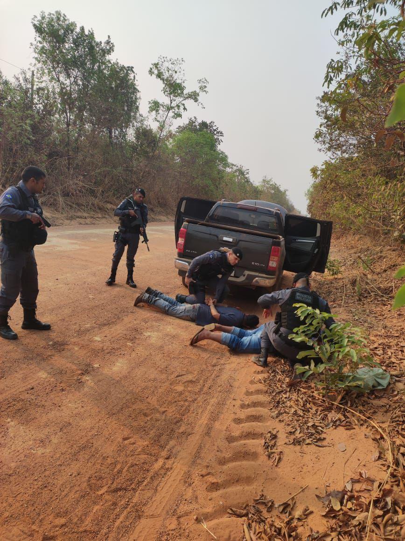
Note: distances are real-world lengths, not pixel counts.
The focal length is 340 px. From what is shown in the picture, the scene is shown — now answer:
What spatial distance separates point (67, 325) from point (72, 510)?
2.70 meters

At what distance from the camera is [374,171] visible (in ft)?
31.7

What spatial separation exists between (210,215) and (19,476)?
19.7 feet

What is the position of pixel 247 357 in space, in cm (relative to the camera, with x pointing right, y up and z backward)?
(58, -113, -446)

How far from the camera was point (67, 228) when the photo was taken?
1301 centimetres

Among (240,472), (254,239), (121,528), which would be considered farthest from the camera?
(254,239)

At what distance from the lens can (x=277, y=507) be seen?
2.23 m

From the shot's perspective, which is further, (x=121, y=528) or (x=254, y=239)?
(x=254, y=239)

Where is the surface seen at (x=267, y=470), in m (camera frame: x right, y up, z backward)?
(0.48, -1.49, -2.54)

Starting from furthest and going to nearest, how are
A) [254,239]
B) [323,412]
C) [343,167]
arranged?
1. [343,167]
2. [254,239]
3. [323,412]

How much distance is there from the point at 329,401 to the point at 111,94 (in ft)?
67.5

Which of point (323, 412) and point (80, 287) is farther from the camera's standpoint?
point (80, 287)

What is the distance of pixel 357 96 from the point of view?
3.20 m

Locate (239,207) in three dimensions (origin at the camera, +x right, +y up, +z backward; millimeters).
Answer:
(782, 1350, -7328)

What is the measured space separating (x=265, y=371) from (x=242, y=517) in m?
1.94

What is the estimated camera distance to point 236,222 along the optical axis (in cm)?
743

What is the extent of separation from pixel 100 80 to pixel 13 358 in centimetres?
1909

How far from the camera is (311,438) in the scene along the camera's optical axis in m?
2.84

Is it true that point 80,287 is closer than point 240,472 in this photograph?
No

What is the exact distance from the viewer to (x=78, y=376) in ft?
11.1

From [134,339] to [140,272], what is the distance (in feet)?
11.7

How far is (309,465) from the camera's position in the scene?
8.45 ft

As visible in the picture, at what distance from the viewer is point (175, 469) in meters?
2.50
